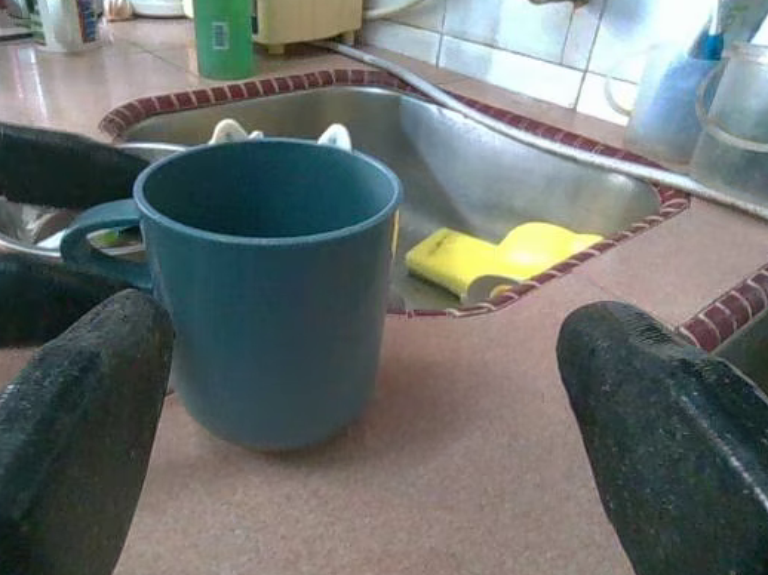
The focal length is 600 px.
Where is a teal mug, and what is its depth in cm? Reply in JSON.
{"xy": [309, 209], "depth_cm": 23.2}
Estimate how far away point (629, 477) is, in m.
0.077
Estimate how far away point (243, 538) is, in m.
0.189
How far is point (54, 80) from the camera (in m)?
0.621
